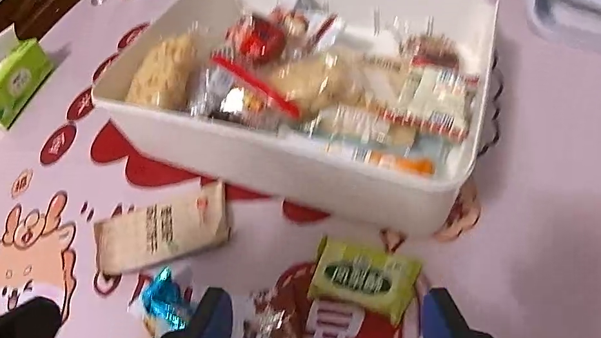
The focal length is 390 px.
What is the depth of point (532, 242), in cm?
27.2
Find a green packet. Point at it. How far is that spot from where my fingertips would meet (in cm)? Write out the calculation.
Where the fingertips would meet: pixel (329, 300), depth ≈ 12.9 cm
Green packet: pixel (364, 277), depth ≈ 25.8 cm
Ahead = object depth − fingertip depth = 25.8 − 12.9 = 12.9 cm
Right of the fingertips ≈ 2.5 cm
Down from the fingertips ≈ 2.1 cm
Total distance = √(ahead² + right² + down²) = √(12.9² + 2.5² + 2.1²) = 13.3 cm
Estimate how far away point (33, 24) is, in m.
1.12
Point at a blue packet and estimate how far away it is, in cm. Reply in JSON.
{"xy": [164, 303], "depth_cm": 25.7}
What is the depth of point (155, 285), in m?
0.27
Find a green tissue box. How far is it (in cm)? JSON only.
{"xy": [9, 80], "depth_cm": 42.3}
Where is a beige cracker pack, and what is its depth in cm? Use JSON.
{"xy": [161, 235], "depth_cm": 29.7}
